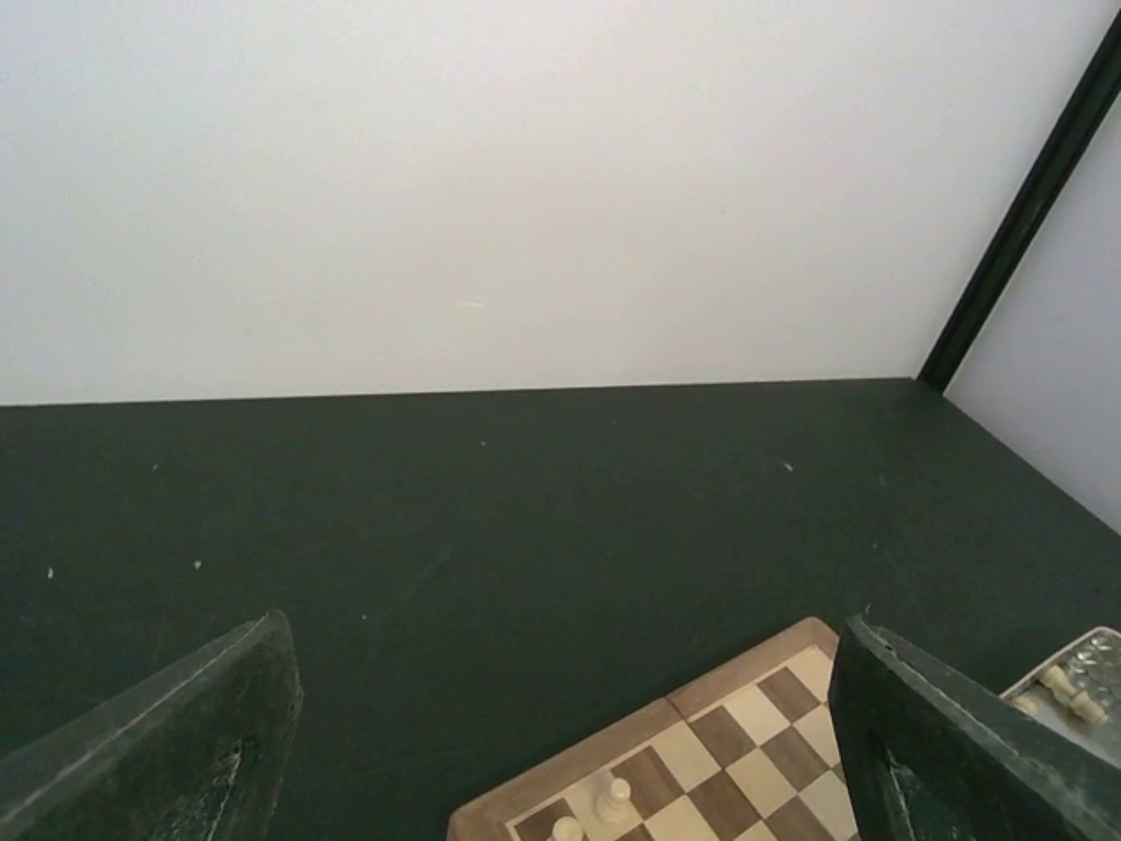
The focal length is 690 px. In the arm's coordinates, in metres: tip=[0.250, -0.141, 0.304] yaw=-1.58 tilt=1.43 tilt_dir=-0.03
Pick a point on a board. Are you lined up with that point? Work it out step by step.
Board: pixel (726, 761)
Spot straight below the gripper: below the image
Error right in the image ≈ 0.140 m
Error up in the image ≈ 0.154 m
Image right, in the arm's axes = (cos(yaw), sin(yaw)) = (cos(-1.58), sin(-1.58)) = (-0.009, -1.000)
Image up, in the arm's axes = (-sin(yaw), cos(yaw)) = (1.000, -0.009)
Move = error right · image right + error up · image up = 0.140 · (-0.009, -1.000) + 0.154 · (1.000, -0.009) = (0.153, -0.141) m
New position = tip + move = (0.250, -0.141) + (0.153, -0.141) = (0.403, -0.282) m
Distance to move = √(0.153² + (-0.141)²) = 0.208 m
Lined up (within 0.02 m)? 0.208 ≥ 0.02, so no
